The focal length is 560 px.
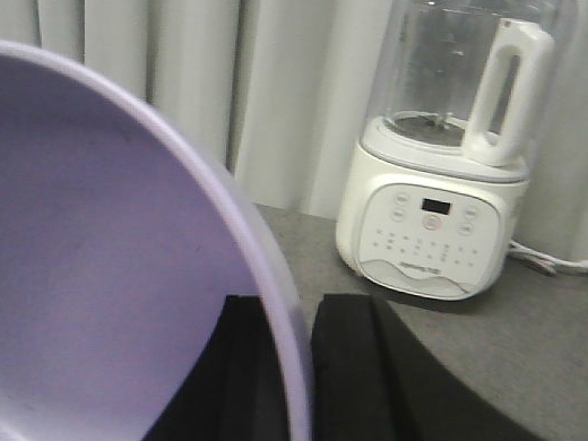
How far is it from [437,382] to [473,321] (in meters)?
0.596

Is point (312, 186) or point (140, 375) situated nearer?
point (140, 375)

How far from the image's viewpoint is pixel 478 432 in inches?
2.75

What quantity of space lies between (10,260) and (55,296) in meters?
0.016

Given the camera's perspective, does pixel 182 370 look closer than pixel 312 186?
Yes

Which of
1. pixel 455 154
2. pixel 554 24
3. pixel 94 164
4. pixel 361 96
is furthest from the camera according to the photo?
pixel 361 96

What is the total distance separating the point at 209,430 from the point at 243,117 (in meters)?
0.758

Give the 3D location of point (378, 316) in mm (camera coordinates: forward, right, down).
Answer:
(105, 16, 18)

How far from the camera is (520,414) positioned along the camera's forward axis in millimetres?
524

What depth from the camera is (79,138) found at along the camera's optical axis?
5.21 inches

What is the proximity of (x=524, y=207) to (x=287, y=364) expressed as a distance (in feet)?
2.471

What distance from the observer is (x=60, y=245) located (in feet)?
0.508

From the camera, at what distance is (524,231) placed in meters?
0.782

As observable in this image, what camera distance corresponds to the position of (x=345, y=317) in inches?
4.22

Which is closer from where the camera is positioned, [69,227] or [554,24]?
[69,227]

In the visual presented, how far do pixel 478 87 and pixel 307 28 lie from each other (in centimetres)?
25.2

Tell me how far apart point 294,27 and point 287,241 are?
28.4 centimetres

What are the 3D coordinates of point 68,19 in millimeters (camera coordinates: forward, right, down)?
(789, -318, -284)

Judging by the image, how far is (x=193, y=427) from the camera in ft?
0.246

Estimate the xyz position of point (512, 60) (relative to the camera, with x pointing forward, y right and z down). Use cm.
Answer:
(57.7, 22.8, -16.7)

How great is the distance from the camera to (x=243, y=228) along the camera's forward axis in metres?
0.089

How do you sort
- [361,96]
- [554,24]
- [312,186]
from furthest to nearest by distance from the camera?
[312,186]
[361,96]
[554,24]

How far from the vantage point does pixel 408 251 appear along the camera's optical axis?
618 mm
